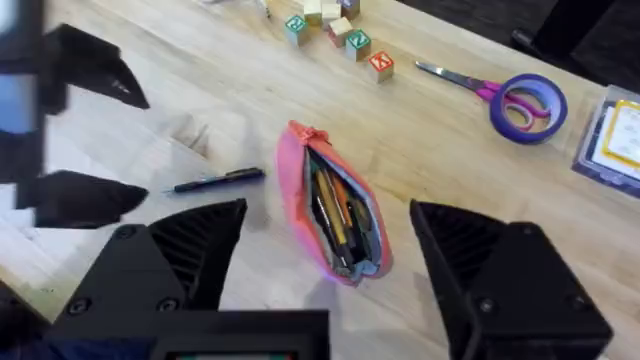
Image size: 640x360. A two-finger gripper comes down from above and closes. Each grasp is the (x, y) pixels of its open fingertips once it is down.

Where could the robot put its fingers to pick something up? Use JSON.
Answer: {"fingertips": [[495, 74], [516, 114]]}

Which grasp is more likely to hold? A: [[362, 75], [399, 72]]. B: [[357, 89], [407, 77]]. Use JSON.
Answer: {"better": "A", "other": "slips"}

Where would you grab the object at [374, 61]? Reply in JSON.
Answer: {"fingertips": [[362, 82], [397, 60]]}

